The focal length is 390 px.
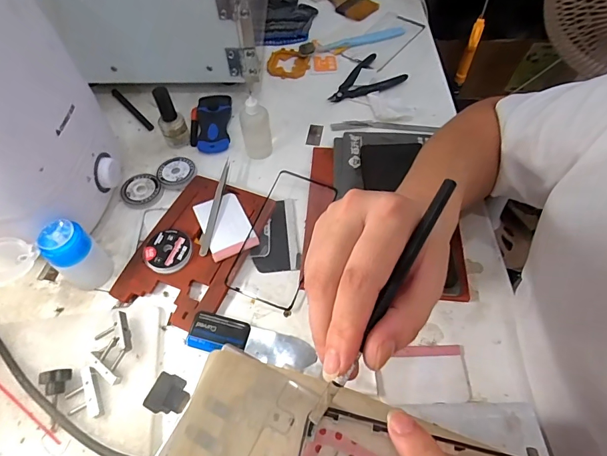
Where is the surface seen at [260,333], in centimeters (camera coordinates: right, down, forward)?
(-4.2, 10.1, 37.3)

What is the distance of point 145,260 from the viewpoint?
0.40 metres

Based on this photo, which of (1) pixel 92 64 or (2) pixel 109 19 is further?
(1) pixel 92 64

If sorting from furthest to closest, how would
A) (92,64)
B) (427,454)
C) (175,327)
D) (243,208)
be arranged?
1. (92,64)
2. (243,208)
3. (175,327)
4. (427,454)

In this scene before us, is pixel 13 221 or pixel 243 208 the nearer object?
pixel 13 221

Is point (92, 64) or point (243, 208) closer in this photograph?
point (243, 208)

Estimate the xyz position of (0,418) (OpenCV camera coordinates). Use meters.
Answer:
(-0.259, 0.163, 0.329)

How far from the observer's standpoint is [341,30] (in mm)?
674

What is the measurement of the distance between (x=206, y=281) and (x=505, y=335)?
0.30 meters

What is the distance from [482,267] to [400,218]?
256 millimetres

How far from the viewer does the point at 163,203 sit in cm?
45.6

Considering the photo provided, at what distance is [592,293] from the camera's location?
25.7cm

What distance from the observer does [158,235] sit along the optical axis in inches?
16.24

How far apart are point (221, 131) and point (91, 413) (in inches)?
13.65

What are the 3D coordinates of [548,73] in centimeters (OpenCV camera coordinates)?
(49.7, -31.2, 78.5)

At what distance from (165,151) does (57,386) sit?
0.29 m

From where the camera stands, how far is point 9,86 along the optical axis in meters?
0.30

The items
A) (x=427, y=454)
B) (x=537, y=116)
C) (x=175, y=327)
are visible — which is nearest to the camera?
(x=427, y=454)

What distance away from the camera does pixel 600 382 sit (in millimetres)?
251

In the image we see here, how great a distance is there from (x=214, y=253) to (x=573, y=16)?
0.69 m

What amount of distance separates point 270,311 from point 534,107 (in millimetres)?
305

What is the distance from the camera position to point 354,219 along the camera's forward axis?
208 millimetres

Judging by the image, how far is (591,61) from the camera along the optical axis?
26.13 inches
